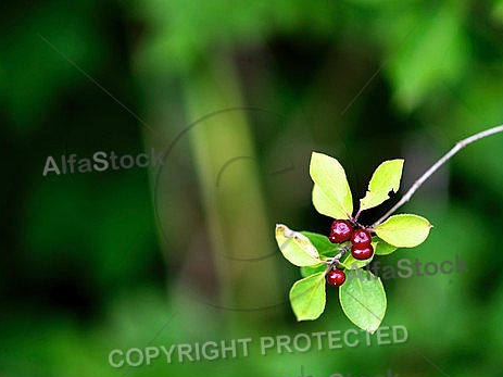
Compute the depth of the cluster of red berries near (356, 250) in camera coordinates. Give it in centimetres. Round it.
roughly 50 cm
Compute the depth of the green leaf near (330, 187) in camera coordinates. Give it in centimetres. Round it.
roughly 51 cm
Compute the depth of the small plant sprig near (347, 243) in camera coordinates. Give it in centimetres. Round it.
roughly 51 cm
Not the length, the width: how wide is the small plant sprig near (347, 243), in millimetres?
roughly 74 mm
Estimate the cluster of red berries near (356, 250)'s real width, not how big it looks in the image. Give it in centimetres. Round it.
roughly 2 cm
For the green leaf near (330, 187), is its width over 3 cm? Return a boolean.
false
